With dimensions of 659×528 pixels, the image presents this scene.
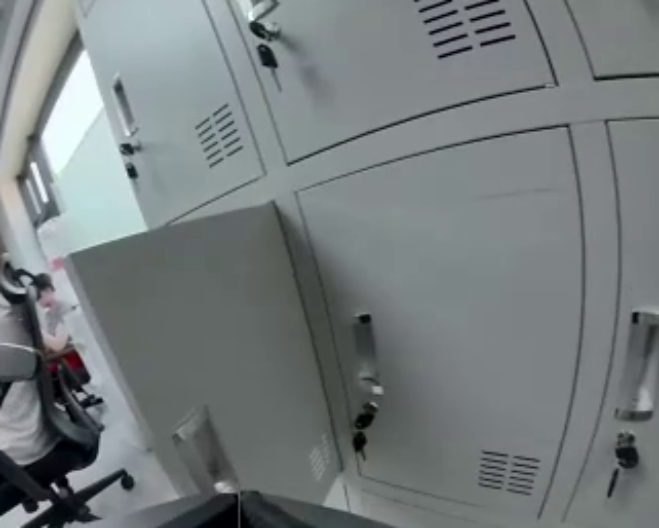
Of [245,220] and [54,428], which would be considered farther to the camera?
[54,428]

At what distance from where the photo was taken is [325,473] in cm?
39.6

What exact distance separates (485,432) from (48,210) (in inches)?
147.56

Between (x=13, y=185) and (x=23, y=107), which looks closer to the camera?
(x=23, y=107)

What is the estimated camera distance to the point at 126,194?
68.85 inches

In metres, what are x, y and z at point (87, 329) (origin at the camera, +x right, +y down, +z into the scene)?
(-1.124, 0.264, 1.145)

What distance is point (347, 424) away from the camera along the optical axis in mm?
410

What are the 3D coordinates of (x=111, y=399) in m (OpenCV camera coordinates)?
(-1.119, 0.678, 1.241)

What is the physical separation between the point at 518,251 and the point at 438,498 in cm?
34.0

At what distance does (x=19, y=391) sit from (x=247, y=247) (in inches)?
38.34

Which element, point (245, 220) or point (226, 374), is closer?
point (226, 374)

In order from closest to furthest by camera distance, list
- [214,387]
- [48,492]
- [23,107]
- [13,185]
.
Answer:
[214,387] < [48,492] < [23,107] < [13,185]

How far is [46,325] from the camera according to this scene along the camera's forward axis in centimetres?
142.2

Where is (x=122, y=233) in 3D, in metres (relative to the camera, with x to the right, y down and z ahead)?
(-1.426, -0.284, 1.903)

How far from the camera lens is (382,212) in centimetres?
32.1

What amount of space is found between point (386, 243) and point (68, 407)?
1.224 meters

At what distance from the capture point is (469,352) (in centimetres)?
31.3

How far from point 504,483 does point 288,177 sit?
1.455 feet

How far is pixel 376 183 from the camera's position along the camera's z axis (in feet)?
1.040

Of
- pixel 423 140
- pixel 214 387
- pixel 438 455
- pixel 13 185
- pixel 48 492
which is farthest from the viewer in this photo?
pixel 13 185

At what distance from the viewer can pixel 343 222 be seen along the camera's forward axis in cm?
34.3

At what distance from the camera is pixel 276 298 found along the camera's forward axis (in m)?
0.345

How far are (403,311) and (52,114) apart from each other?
3.173 meters
